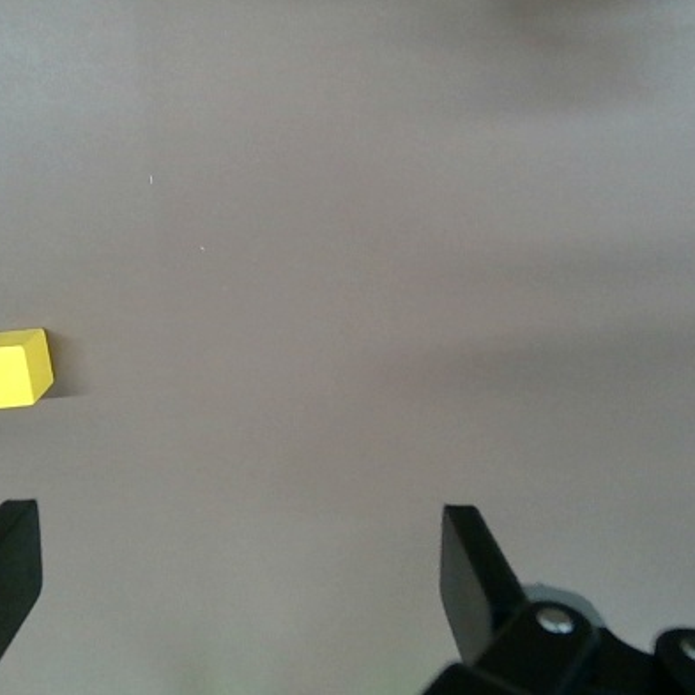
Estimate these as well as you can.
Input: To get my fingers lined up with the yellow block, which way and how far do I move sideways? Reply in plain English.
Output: That's 202 mm to the left.
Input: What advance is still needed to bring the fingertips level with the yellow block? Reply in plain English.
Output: Roughly 352 mm.
